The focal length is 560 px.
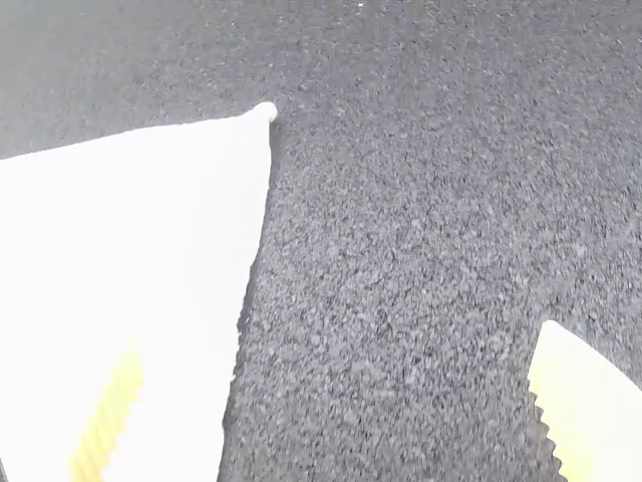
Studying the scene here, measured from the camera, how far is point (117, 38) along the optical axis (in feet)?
1.210

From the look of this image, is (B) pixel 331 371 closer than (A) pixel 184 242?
Yes

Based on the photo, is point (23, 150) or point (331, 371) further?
point (23, 150)

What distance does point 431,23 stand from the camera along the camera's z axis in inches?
11.01

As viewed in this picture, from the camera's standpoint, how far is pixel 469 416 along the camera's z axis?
17.8cm

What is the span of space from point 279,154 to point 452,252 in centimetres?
9.8

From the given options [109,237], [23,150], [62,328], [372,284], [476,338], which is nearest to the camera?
[476,338]

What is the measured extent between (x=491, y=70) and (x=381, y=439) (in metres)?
0.180

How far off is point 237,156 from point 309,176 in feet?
0.137

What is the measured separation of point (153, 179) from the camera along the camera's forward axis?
0.905 ft

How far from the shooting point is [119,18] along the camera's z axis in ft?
1.271

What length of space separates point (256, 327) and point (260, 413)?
35 millimetres

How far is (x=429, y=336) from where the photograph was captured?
0.646 feet

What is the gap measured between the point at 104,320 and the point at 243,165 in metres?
0.100

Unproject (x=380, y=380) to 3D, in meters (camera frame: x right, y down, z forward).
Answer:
(0.019, 0.046, 0.194)

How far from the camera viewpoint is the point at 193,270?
0.788ft

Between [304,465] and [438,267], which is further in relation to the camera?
[438,267]

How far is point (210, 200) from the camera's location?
0.842ft

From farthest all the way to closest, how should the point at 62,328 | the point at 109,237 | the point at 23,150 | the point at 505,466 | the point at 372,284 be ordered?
the point at 23,150, the point at 109,237, the point at 62,328, the point at 372,284, the point at 505,466

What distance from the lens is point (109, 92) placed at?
0.332 m

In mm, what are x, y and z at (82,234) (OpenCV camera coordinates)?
(-132, -9, 273)

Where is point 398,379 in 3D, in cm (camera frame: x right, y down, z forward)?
(2.5, 4.5, 19.2)
